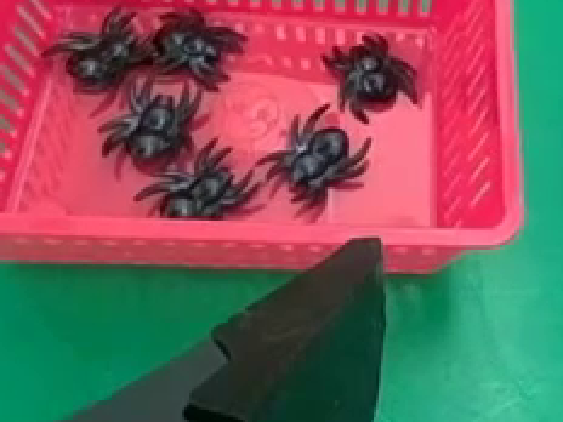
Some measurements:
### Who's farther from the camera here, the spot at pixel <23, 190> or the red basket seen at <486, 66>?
Farther: the spot at pixel <23, 190>

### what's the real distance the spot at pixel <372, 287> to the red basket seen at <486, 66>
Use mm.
Around 127 mm, point to point.

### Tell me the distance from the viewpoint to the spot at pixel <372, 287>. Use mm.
It's roughly 94 mm from the lens.

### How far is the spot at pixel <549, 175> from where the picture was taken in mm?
240 mm or so.

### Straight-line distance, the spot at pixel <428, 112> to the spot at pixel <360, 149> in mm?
It comes to 25 mm.

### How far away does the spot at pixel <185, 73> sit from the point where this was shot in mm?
The camera is 260 mm from the spot at pixel <185, 73>.

